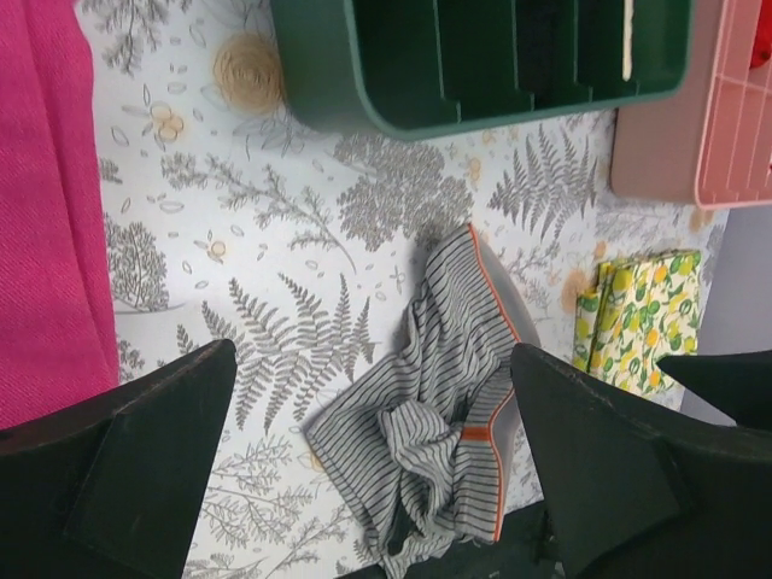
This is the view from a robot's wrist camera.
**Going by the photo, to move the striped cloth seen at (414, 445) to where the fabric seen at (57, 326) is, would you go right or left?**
left

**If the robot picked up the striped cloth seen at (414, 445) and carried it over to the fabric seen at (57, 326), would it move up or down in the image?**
up

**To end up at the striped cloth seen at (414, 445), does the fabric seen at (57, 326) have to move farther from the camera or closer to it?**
farther

